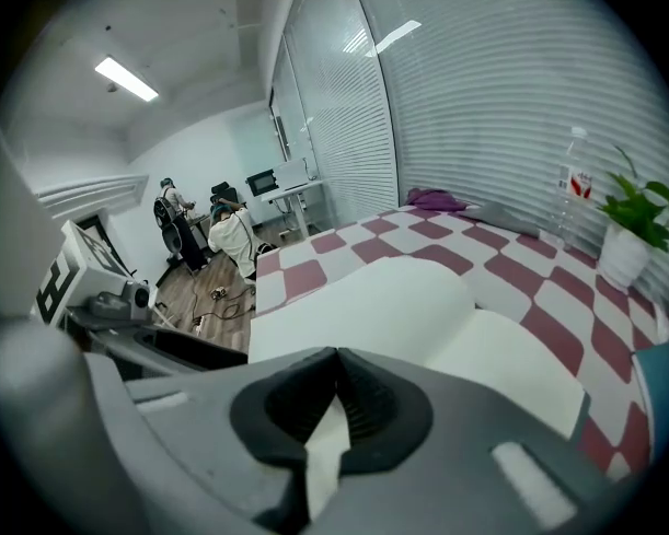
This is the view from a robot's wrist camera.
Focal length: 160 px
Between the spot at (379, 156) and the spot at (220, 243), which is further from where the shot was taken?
spot at (220, 243)
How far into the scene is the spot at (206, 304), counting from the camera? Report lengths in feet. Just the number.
5.2
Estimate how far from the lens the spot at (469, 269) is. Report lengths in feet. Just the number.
0.6
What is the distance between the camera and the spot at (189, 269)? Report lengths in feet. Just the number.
7.8
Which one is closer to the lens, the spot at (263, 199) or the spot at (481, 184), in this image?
spot at (481, 184)
